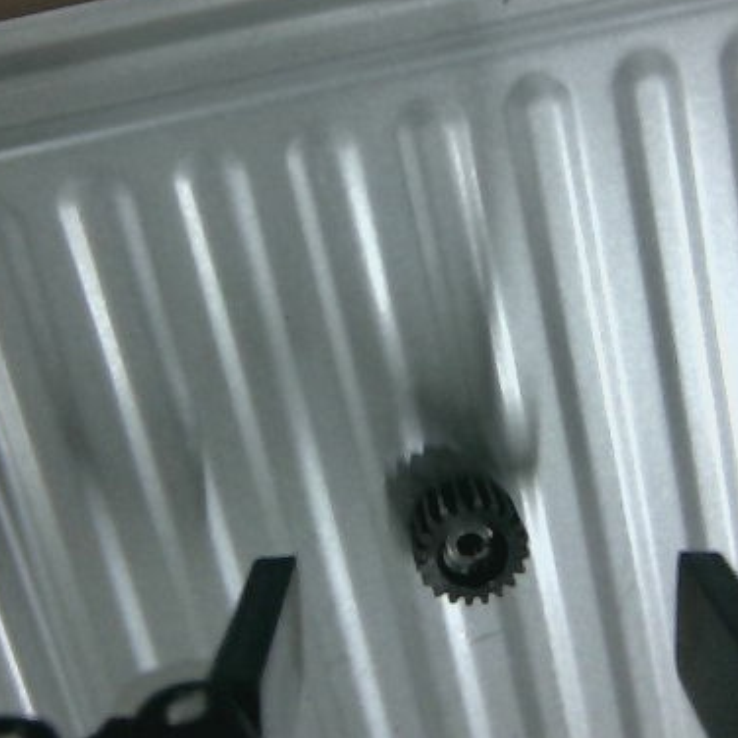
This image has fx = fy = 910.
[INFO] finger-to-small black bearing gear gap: 1.5 centimeters.
